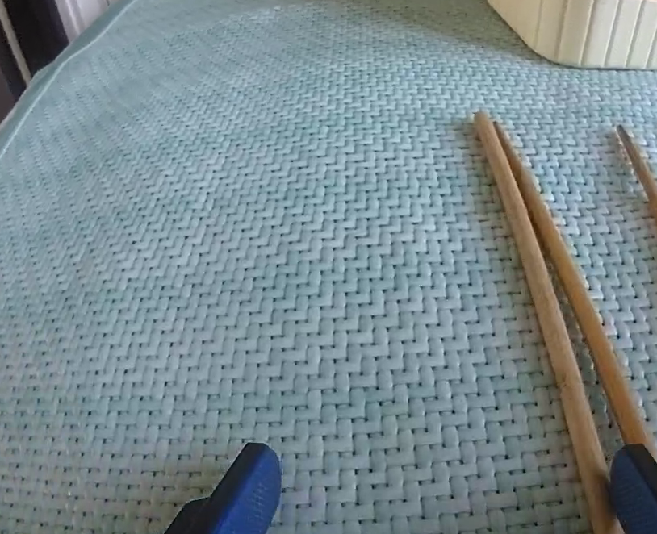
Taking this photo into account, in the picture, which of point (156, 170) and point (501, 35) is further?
point (501, 35)

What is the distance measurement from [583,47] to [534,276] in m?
0.163

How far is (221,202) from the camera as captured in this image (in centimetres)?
19.9

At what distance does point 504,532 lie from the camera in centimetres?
10.1

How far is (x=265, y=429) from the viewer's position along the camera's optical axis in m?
0.132

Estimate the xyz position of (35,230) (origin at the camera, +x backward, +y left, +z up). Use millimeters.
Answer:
(-215, 146, 21)

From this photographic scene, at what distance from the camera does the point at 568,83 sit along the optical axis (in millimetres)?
228

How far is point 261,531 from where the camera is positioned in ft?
0.332

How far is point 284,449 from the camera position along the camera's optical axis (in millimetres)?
127

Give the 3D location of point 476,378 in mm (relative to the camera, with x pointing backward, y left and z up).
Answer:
(-131, -41, -31)

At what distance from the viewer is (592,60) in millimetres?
231

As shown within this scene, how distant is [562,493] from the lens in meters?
0.105

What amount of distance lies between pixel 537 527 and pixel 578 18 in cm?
24.0

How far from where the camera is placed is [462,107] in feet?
0.722

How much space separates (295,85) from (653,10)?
0.198 m

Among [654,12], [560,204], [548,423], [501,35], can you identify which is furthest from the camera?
[501,35]

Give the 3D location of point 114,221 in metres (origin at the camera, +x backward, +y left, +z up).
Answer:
(-0.204, 0.095, 0.021)

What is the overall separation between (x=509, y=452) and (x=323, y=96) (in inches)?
7.47

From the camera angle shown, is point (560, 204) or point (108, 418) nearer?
point (108, 418)

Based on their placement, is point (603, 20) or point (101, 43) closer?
point (603, 20)

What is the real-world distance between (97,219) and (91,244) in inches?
0.61

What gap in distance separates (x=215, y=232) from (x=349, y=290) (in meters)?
0.062

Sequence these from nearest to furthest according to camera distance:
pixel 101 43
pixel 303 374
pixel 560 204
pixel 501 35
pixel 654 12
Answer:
pixel 303 374 < pixel 560 204 < pixel 654 12 < pixel 501 35 < pixel 101 43
